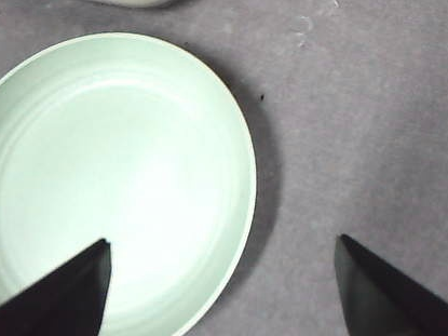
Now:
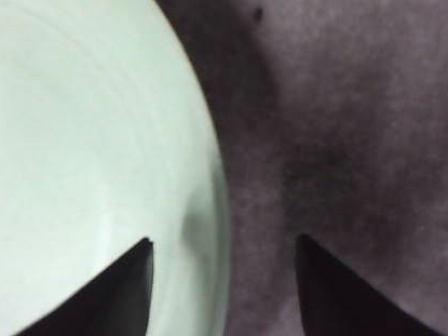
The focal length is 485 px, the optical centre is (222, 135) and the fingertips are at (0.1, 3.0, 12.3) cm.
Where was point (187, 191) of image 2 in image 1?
[240, 171]
